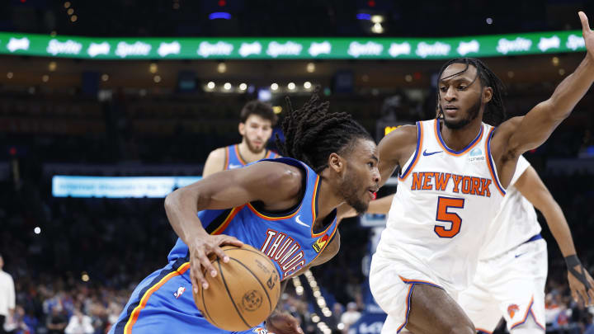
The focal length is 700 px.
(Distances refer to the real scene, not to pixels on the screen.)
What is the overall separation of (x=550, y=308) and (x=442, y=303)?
766 cm

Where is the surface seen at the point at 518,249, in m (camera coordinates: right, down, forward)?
(1.50, 0.56, 4.73)

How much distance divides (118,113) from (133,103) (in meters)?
0.99

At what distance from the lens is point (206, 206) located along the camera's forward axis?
252 cm

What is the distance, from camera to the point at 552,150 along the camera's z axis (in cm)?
1902

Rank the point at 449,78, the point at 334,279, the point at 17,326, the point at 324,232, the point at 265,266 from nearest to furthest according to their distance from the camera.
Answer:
the point at 265,266
the point at 324,232
the point at 449,78
the point at 17,326
the point at 334,279

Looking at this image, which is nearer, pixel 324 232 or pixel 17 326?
pixel 324 232

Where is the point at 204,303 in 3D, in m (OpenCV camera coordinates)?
(-0.31, 0.45, 2.31)

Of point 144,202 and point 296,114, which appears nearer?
point 296,114

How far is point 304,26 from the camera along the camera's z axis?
19.7 m

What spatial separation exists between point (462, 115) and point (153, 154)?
17008 mm

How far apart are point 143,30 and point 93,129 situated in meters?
3.74

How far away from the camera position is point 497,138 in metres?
3.80

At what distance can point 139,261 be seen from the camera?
1730cm

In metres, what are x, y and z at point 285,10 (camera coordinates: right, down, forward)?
(-0.33, -4.62, 20.50)

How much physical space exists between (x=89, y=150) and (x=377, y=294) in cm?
1725

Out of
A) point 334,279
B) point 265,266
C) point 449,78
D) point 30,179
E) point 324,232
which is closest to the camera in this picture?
point 265,266

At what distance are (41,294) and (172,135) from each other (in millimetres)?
7913

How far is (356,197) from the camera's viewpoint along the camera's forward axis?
113 inches

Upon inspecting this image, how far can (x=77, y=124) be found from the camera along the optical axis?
70.0 feet

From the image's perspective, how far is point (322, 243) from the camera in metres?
2.93

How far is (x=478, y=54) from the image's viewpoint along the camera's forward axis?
59.3 feet

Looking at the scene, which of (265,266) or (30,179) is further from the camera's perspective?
(30,179)
